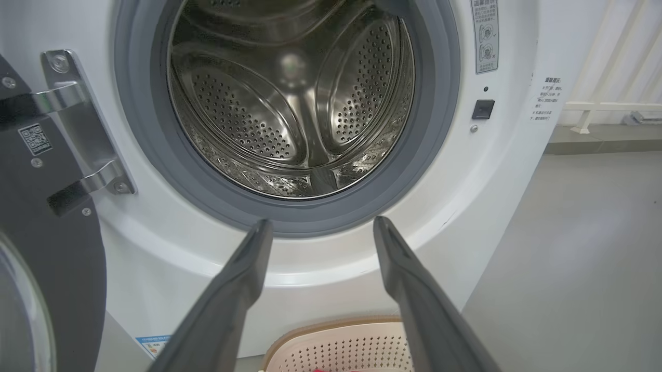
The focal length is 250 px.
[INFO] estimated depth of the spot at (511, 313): 58.9 cm
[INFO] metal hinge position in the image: (76, 128)
